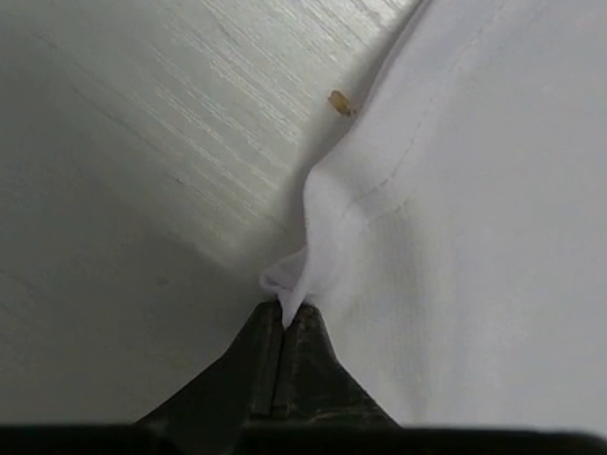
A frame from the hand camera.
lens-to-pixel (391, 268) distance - 148 mm
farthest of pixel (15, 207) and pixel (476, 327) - pixel (476, 327)
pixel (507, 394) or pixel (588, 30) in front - pixel (588, 30)
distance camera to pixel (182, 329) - 144 mm
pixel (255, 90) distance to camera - 127 mm
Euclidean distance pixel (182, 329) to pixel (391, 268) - 50 mm
